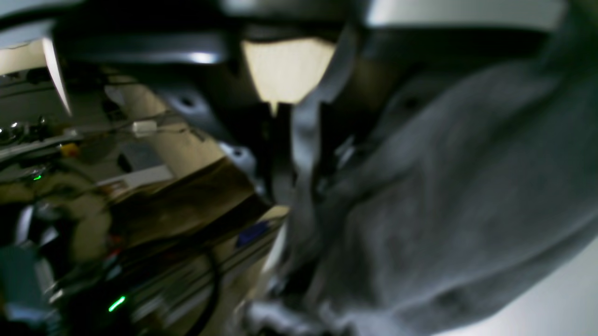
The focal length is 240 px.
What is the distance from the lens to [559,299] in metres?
0.129

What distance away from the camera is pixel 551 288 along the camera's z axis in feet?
0.429

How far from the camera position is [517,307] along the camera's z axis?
0.478 feet

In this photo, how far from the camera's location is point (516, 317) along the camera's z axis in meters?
0.148

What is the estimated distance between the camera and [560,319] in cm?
12.9
